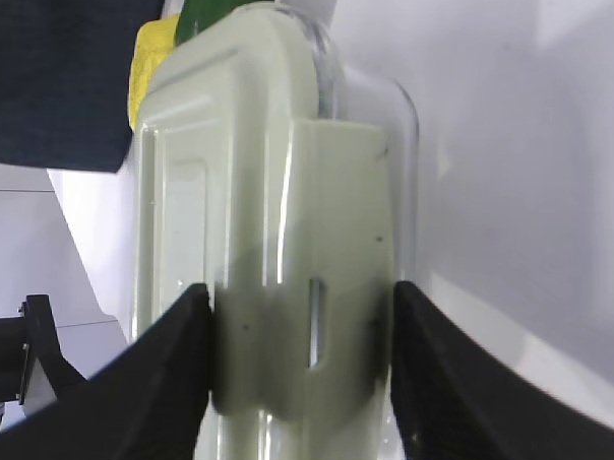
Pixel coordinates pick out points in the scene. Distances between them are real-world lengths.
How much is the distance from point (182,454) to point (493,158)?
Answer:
Around 10.2 cm
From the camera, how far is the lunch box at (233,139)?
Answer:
Around 10.2 cm
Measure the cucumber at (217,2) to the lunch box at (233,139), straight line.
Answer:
Around 10.7 cm
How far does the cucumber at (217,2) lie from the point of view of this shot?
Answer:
Around 18.4 cm
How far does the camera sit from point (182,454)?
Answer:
Around 9.1 cm
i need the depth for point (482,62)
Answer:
Around 13.4 cm
